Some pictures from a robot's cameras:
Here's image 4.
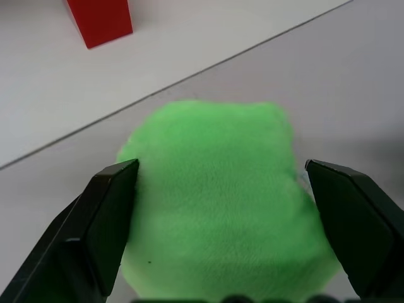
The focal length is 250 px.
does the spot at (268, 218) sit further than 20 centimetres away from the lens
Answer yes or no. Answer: no
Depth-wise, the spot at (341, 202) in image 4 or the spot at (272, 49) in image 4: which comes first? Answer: the spot at (341, 202) in image 4
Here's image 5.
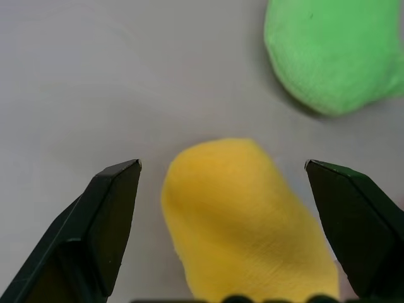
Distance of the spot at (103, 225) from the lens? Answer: 6.6 centimetres
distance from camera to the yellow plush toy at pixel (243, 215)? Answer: 10.2 centimetres
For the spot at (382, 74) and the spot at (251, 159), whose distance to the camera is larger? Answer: the spot at (382, 74)
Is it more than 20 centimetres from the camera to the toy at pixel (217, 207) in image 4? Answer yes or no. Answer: no
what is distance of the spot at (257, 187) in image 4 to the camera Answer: 8.6 centimetres
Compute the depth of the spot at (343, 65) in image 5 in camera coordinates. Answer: 13.2 centimetres
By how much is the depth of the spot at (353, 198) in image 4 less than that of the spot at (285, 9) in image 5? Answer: 7.3 centimetres
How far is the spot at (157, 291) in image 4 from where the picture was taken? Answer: 8.2 centimetres
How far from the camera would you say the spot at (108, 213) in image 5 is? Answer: 6.9 centimetres
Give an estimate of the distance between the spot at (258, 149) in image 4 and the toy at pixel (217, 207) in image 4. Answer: 2.8 centimetres
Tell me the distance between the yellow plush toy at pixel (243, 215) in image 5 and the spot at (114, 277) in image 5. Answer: 5.4 centimetres
